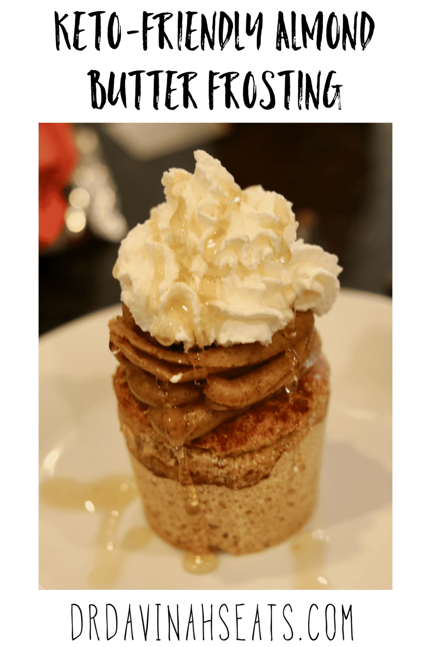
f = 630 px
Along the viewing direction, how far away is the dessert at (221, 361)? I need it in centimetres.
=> It's roughly 17.9 cm from the lens.
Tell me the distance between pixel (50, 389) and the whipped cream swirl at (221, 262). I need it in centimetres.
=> Looks like 12.1 cm.
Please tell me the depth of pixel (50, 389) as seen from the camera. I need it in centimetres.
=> I'd say 26.4 cm.
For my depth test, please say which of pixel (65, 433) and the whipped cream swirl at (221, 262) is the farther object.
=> Pixel (65, 433) is deeper.
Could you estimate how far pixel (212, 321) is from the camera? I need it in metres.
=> Depth: 0.178 m.
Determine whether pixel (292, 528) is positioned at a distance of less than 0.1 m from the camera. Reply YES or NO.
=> NO
